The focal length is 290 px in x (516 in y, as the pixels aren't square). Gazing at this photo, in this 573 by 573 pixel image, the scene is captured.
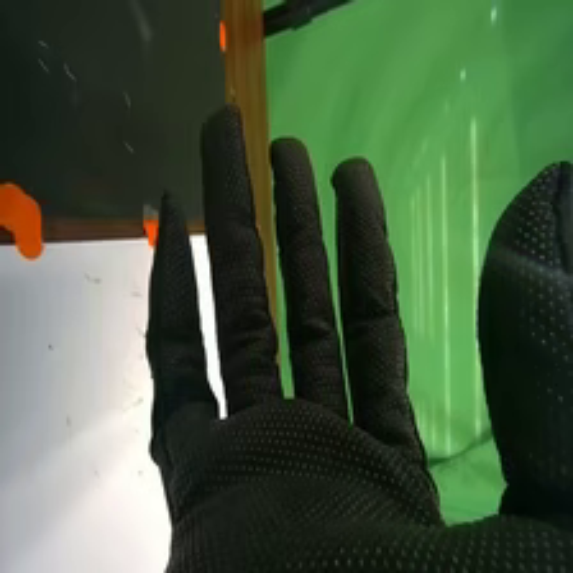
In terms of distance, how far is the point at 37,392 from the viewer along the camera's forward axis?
5.64 inches

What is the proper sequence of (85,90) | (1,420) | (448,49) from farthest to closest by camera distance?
(448,49), (85,90), (1,420)

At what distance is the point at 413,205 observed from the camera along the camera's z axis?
1.146 metres

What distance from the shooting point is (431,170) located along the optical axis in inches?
43.76

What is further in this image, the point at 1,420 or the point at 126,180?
the point at 126,180

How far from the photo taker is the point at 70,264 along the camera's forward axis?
0.522 feet

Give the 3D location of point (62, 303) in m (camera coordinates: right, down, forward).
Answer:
(-0.123, 0.006, 0.155)

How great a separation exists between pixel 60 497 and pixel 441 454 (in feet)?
4.335

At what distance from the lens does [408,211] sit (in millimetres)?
1153

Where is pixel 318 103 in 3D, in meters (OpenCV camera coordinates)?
(0.122, -0.430, 1.219)

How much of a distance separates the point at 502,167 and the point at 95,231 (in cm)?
126.2

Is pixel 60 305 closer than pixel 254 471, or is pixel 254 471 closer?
pixel 254 471

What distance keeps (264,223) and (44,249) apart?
296 millimetres

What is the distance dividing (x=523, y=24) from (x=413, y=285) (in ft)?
1.990

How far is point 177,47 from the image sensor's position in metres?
0.253

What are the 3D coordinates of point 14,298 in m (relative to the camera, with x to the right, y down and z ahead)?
(-0.130, 0.004, 0.135)

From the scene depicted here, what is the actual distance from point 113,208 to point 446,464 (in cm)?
133.4

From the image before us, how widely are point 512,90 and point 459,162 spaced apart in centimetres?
20.4

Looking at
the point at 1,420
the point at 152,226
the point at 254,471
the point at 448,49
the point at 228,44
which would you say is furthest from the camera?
the point at 448,49

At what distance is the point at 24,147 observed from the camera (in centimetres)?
14.0

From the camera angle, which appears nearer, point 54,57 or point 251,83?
point 54,57

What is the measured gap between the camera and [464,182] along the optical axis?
108.2 centimetres

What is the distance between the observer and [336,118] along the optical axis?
3.944 ft
